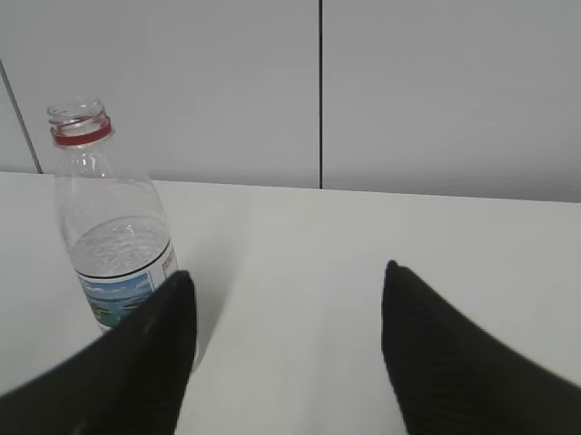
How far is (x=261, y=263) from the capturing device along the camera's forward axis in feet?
1.51

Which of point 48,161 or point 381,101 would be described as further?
point 48,161

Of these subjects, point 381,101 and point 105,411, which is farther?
point 381,101

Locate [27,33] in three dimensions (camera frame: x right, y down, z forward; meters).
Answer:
(-0.307, -0.194, 0.520)

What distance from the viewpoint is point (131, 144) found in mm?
591

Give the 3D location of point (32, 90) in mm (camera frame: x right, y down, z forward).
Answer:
(-326, -139, 563)

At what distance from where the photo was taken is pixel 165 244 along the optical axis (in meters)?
0.30

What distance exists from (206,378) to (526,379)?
319 mm

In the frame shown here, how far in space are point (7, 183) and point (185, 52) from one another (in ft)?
1.06

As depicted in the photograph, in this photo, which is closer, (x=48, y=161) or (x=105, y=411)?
(x=105, y=411)

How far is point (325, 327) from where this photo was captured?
0.39 meters

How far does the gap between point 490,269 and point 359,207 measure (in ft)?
0.53

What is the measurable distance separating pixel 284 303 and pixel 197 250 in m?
0.12

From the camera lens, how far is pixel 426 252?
0.46m

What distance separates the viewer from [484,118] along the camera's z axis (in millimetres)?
510

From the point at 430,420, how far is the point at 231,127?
0.50 m

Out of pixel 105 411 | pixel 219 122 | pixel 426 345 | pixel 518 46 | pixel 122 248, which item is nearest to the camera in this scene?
pixel 105 411

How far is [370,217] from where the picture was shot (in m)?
0.52

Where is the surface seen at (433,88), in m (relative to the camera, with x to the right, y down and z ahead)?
(0.156, -0.125, 0.497)

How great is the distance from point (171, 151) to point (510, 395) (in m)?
0.56

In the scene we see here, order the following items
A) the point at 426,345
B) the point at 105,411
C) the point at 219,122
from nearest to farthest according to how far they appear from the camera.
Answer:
the point at 105,411, the point at 426,345, the point at 219,122

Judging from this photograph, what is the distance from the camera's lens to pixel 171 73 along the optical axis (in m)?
0.53

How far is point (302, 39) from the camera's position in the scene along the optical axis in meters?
0.48
